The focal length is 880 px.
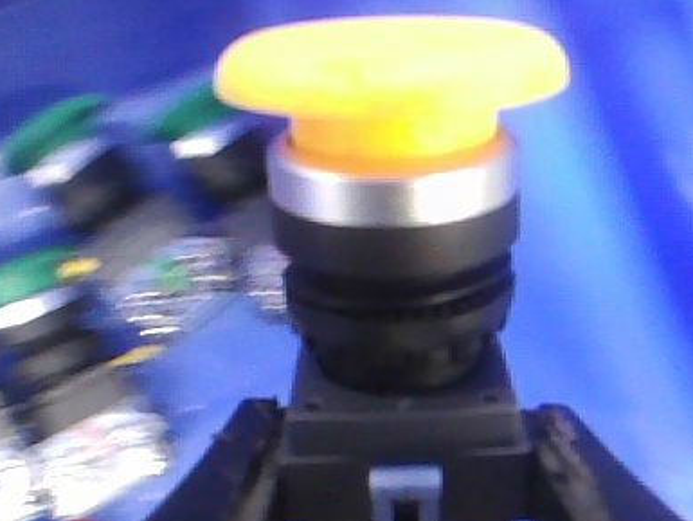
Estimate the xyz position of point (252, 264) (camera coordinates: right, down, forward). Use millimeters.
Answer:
(-27, 1, 253)

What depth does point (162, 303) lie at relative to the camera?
247mm

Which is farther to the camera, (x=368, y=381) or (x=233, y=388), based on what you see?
(x=233, y=388)

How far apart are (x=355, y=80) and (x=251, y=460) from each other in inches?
1.73

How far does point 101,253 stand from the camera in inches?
9.58

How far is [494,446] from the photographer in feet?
0.337

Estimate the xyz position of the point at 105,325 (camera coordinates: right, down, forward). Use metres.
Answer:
(-0.068, 0.018, 0.254)

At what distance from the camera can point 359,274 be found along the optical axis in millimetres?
100

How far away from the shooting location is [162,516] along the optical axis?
0.089 m

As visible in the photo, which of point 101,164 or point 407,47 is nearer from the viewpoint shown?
point 407,47

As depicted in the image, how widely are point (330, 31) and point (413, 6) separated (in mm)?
74

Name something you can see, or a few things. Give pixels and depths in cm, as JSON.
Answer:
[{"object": "yellow button", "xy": [391, 76], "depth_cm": 9.0}]

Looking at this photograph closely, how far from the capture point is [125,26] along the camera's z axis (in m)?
0.272

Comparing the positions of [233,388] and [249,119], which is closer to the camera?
[249,119]

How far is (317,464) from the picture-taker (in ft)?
0.334

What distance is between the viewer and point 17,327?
9.52 inches

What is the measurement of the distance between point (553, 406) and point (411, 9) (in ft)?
0.313

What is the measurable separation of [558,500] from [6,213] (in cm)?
22.1
